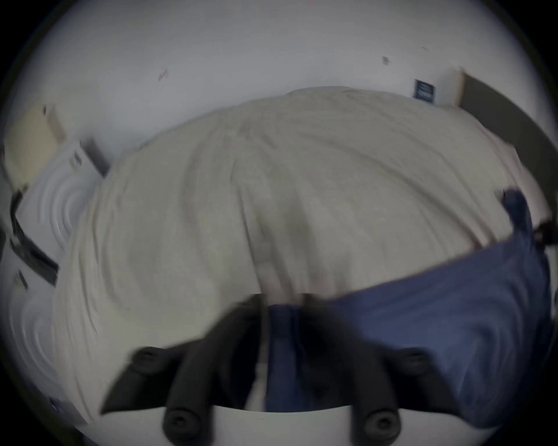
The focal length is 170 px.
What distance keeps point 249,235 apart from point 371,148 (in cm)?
21.2

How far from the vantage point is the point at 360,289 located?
10.5cm

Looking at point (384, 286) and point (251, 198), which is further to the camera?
point (251, 198)

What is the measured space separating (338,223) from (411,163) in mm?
162

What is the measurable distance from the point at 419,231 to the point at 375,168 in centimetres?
9.6

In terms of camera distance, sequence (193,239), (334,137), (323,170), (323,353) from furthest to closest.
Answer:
1. (334,137)
2. (323,170)
3. (193,239)
4. (323,353)

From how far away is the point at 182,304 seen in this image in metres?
0.12

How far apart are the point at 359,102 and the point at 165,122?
81.2 centimetres

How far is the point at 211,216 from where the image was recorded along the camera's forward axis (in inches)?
6.77

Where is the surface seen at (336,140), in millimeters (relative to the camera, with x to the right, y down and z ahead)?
(90, -130, 229)

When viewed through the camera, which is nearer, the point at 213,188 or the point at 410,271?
the point at 410,271

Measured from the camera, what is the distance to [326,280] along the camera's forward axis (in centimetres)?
11.3

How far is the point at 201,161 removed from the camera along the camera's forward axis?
0.26 m

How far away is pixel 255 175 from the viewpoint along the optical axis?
20.1 centimetres

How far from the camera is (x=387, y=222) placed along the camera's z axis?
13.1cm

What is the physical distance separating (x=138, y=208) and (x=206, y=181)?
15.1 cm

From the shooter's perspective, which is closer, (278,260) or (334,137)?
(278,260)

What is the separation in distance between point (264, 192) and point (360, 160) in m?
0.13

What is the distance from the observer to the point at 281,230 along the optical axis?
0.14 meters

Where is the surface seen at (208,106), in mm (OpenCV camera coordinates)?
(-310, -509, 562)

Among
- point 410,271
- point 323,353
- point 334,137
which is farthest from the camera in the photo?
point 334,137

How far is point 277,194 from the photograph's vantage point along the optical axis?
17.3 cm

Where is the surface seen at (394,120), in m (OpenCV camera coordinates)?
(0.264, -0.238, 0.272)
